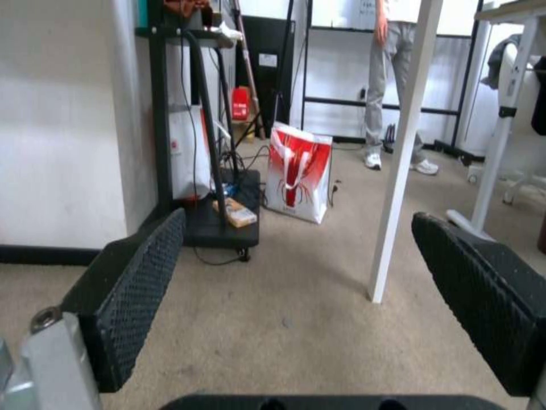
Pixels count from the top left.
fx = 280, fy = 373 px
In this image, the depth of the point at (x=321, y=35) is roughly 262.8 centimeters.
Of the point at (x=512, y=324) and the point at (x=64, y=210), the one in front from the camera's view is the point at (x=512, y=324).
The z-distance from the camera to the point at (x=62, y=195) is 83.8 centimeters.
